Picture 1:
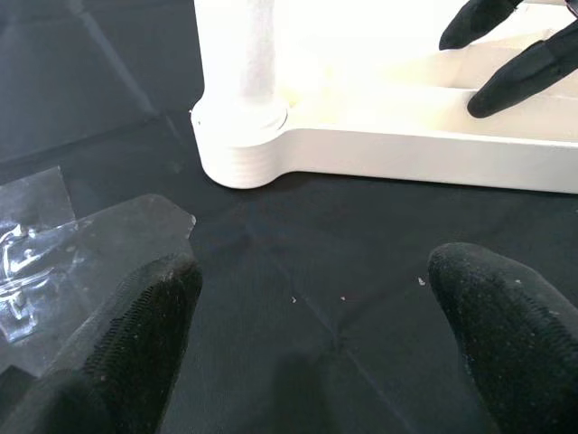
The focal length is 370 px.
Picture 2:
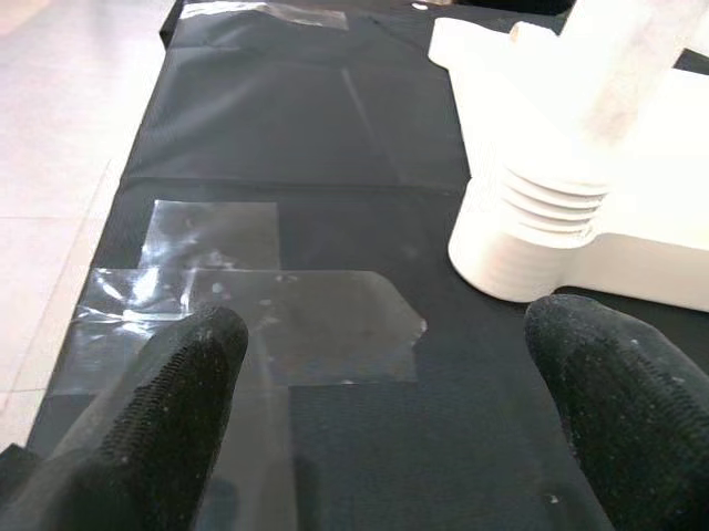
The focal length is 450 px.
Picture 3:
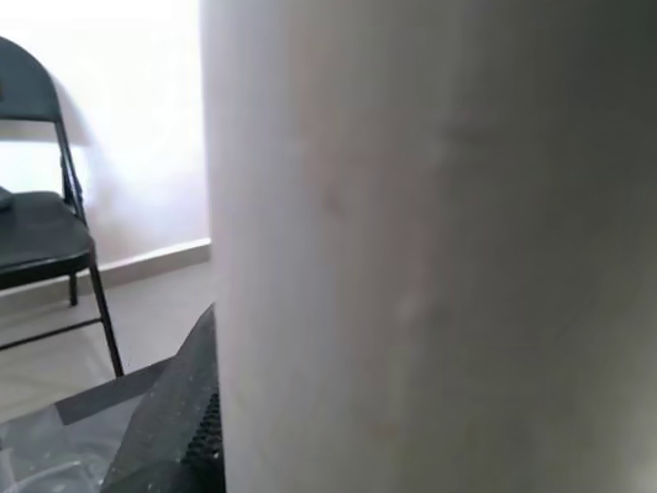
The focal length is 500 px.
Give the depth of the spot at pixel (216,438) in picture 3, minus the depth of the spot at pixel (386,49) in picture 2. -423mm.
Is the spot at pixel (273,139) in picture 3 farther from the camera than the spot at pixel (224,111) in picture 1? No.
